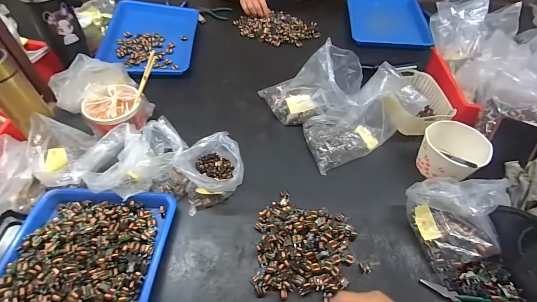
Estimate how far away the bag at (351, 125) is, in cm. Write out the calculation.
Edges: (308, 145), (401, 76)
Real size ~ 25.5 cm
Size in pixels = sqrt((401 - 308)**2 + (145 - 76)**2) = 116 px
Focal length ~ 290 px
Distance = focal length * real size / size in pixels = 290 * 25.5 / 116 = 63.8 cm
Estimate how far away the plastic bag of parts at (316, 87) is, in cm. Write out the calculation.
Edges: (276, 117), (357, 56)
Real size ~ 23.6 cm
Size in pixels = sqrt((357 - 276)**2 + (117 - 56)**2) = 101 px
Distance = focal length * real size / size in pixels = 290 * 23.6 / 101 = 67.8 cm
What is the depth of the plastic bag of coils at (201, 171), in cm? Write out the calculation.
Edges: (177, 171), (237, 143)
Real size ~ 12.7 cm
Size in pixels = sqrt((237 - 177)**2 + (171 - 143)**2) = 66 px
Distance = focal length * real size / size in pixels = 290 * 12.7 / 66 = 55.8 cm
